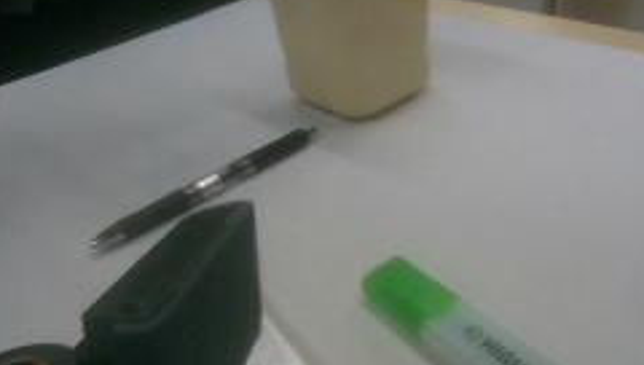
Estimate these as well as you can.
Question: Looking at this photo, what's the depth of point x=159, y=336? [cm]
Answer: Around 6.7 cm

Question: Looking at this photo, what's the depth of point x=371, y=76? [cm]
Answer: Around 38.2 cm

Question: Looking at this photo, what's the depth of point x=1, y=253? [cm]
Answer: Around 32.9 cm

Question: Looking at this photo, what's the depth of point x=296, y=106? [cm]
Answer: Around 42.6 cm

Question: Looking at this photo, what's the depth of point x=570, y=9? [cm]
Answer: Around 177.0 cm

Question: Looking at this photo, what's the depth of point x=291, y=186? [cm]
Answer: Around 34.1 cm

